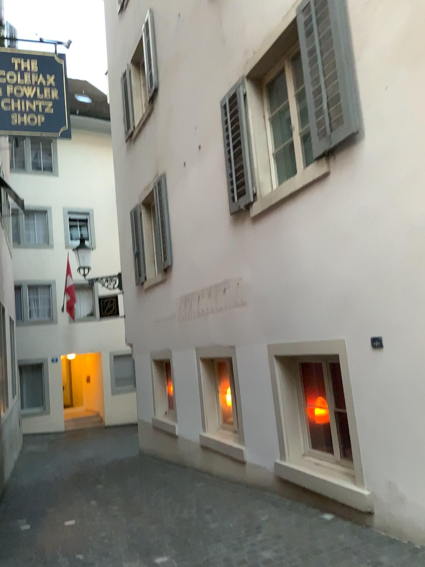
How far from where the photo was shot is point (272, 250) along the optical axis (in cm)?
470

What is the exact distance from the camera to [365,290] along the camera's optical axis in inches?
141

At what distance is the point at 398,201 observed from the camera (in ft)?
10.6

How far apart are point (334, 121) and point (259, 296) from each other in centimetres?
191

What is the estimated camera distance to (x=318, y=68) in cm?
385

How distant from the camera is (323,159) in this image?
396cm

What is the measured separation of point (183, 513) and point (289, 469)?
1.11 meters

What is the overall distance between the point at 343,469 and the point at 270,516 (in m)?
0.77

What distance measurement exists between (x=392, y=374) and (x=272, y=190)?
2.19 m

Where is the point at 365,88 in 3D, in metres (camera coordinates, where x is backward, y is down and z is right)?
(-3.51, -1.40, 1.14)

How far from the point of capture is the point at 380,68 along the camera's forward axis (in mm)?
3354

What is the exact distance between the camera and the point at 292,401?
4754mm

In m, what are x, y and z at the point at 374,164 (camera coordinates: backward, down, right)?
(-3.44, -0.83, 1.18)

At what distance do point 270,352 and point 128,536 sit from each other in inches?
83.6

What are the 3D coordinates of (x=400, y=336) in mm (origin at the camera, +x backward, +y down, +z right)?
(-3260, 409, 1304)

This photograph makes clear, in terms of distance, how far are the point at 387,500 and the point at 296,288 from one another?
186 cm

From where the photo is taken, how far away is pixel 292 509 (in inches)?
167

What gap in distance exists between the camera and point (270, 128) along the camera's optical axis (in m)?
4.90

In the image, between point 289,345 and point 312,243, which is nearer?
point 312,243
